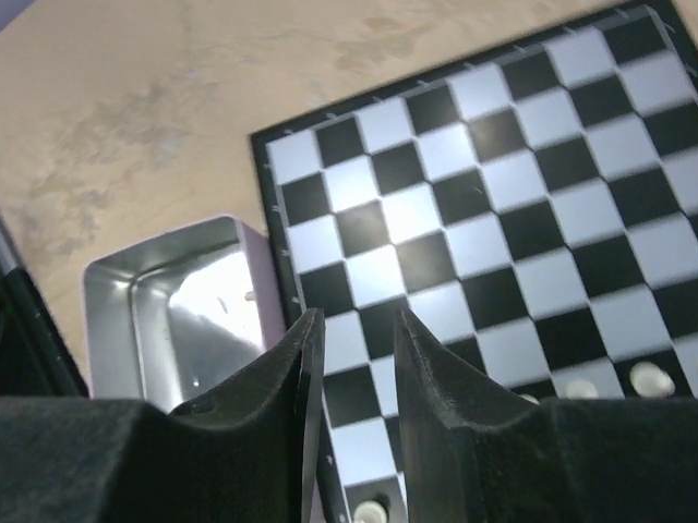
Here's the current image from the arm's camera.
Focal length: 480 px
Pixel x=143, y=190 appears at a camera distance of 368 millimetres.
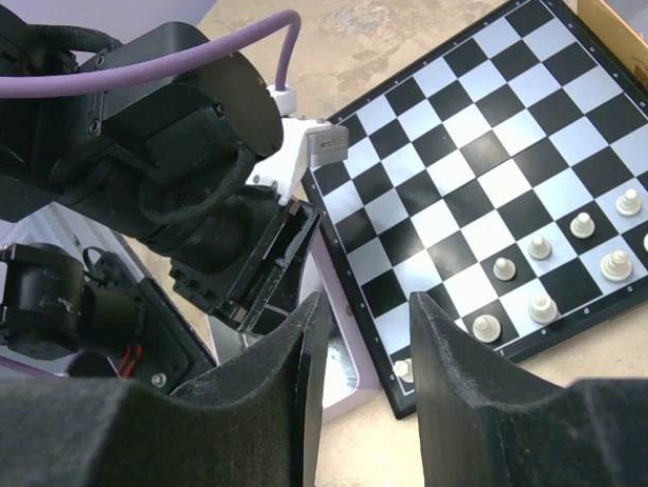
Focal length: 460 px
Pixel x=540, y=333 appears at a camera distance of 302 millimetres.
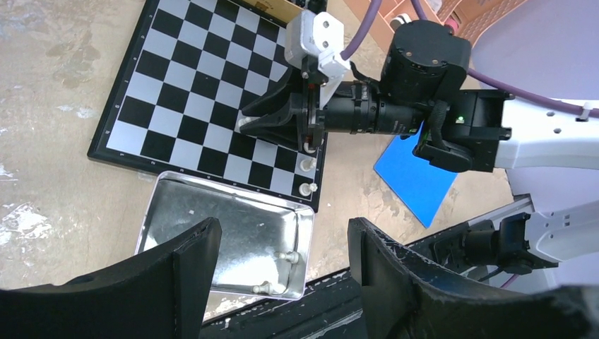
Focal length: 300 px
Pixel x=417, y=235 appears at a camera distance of 544 millimetres.
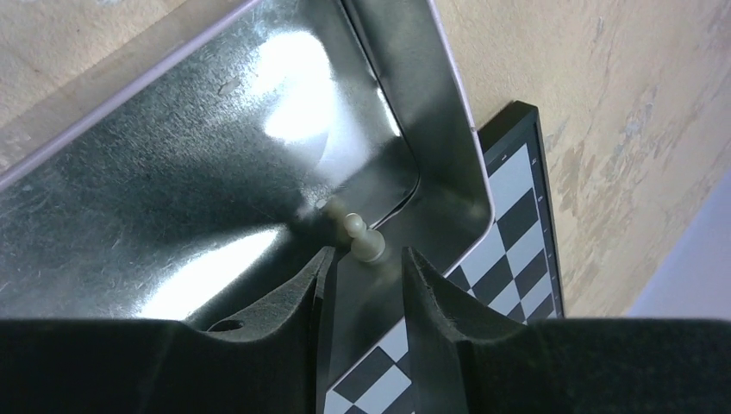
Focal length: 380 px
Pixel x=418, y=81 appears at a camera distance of 125 millimetres.
